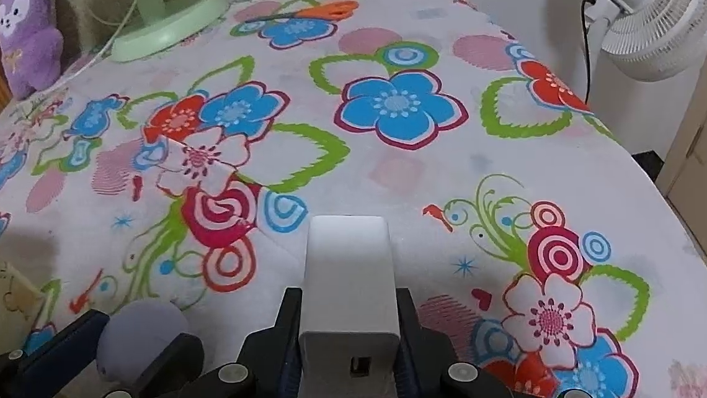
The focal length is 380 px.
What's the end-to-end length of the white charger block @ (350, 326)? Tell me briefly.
5.6 centimeters, roughly.
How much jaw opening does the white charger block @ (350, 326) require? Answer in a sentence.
I'd put it at 2.4 centimeters.
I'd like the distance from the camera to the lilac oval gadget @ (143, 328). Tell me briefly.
About 13.1 centimeters from the camera.
